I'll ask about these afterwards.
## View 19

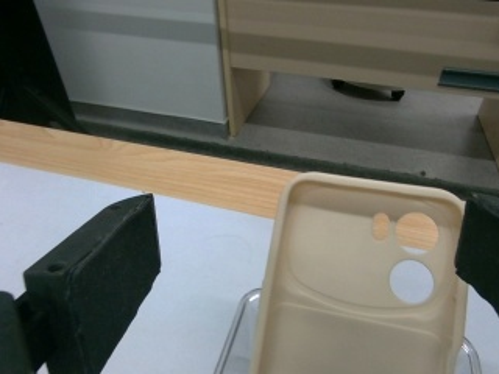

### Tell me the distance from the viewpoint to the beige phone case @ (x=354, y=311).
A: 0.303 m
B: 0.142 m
B

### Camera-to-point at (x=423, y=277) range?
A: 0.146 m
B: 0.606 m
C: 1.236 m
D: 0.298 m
A

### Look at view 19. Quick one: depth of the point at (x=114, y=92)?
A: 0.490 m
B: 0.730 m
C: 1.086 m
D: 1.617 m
D

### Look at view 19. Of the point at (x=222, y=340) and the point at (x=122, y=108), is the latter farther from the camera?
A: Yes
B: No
A

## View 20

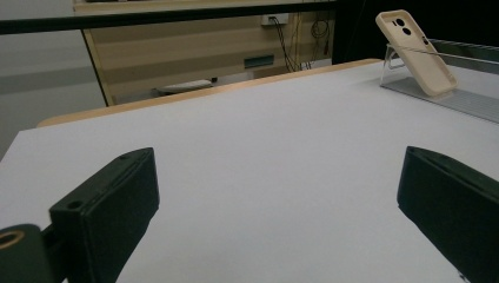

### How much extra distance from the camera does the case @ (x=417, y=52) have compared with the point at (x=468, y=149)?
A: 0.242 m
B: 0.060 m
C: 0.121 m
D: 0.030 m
C

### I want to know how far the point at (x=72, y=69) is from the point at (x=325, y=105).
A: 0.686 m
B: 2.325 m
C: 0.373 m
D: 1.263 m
D

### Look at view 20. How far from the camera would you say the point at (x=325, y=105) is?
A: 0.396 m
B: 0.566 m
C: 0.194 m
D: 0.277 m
A

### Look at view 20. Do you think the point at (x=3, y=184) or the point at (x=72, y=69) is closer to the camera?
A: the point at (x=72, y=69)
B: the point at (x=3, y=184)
B

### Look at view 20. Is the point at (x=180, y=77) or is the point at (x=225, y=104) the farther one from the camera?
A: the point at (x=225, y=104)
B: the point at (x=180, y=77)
B

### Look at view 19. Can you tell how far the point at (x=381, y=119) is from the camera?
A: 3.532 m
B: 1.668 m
B

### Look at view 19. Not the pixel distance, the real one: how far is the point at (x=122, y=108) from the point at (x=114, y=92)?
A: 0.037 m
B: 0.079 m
B

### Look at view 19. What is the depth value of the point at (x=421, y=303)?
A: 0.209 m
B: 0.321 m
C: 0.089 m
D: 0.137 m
D

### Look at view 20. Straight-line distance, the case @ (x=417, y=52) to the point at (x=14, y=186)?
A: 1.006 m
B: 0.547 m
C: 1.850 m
B

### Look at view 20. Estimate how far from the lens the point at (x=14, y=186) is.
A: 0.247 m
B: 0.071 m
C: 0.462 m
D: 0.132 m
A

